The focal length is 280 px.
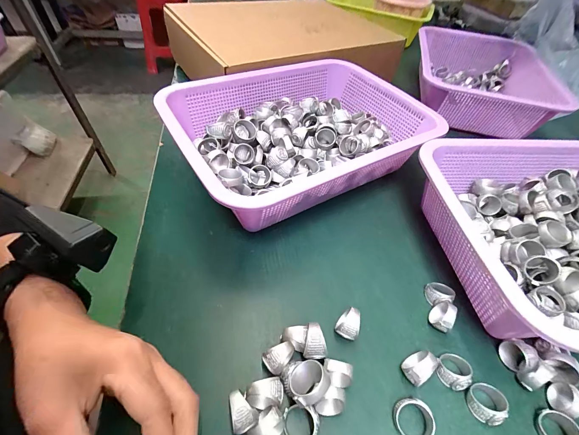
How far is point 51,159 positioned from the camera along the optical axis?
1066 mm

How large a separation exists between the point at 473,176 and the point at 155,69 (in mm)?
1998

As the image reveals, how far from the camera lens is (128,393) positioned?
0.141 metres

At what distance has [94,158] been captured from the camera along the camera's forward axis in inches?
48.49

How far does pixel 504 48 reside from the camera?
578mm

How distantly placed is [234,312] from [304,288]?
7.0 centimetres

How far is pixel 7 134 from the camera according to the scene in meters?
0.985

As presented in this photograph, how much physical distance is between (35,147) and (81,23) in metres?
1.418

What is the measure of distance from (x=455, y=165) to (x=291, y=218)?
202 mm

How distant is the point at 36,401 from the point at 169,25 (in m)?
0.540

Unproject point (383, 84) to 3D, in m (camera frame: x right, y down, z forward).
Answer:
(0.137, -0.192, 0.403)

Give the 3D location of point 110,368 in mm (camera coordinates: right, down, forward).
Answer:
(-93, 78, 145)

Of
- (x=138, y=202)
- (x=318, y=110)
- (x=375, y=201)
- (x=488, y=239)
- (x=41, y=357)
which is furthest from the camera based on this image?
(x=138, y=202)

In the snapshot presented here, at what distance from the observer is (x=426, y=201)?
320 mm

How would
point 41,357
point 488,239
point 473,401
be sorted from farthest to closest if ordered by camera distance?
point 488,239
point 473,401
point 41,357

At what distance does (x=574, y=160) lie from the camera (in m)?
0.337

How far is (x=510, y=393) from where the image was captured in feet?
0.742

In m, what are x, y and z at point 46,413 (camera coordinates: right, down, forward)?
(-0.120, 0.097, 0.137)

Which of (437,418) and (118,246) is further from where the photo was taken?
(118,246)

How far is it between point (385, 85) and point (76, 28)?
2.368 m

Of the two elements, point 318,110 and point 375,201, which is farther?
point 318,110

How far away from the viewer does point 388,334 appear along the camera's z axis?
24.8 centimetres

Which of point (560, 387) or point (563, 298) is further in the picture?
point (563, 298)
